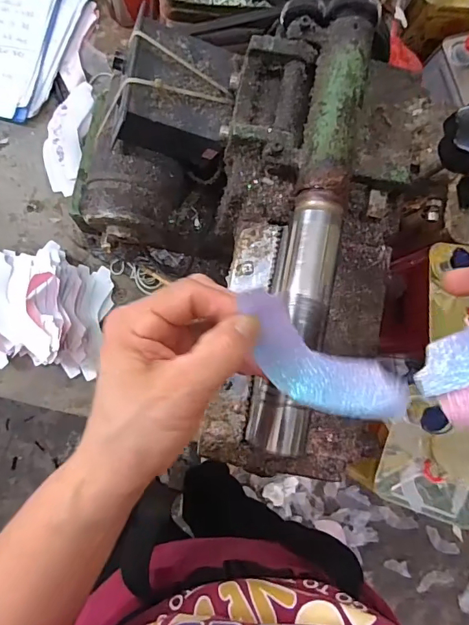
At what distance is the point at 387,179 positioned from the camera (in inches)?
12.35

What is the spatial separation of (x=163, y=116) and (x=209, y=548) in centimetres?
37.0

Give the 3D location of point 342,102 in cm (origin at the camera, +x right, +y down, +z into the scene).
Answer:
(7.4, -14.7, 30.1)

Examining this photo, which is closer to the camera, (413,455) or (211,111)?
(211,111)

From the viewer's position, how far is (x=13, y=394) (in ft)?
1.65

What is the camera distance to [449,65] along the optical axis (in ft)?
3.49

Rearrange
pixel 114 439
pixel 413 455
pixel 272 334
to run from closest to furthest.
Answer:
1. pixel 114 439
2. pixel 272 334
3. pixel 413 455

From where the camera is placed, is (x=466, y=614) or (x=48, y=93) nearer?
(x=48, y=93)

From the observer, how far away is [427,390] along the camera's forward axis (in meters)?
0.25

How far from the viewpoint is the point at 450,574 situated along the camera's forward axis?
1280 millimetres

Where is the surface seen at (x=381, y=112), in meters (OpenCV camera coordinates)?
(0.118, -0.163, 0.355)

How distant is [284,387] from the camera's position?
235mm

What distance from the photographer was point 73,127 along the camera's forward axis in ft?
1.63

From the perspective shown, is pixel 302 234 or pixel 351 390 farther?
pixel 302 234

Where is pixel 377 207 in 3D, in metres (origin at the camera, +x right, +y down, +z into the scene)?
(0.106, -0.079, 0.327)

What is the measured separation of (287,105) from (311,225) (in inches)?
3.85

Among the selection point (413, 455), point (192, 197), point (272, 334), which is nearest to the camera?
point (272, 334)

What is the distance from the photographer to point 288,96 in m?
0.32

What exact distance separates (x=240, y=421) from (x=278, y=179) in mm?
186

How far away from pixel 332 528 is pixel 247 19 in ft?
4.04

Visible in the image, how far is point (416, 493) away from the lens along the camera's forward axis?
915 mm

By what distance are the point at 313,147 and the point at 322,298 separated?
0.11 meters

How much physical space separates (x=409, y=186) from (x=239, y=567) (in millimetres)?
303
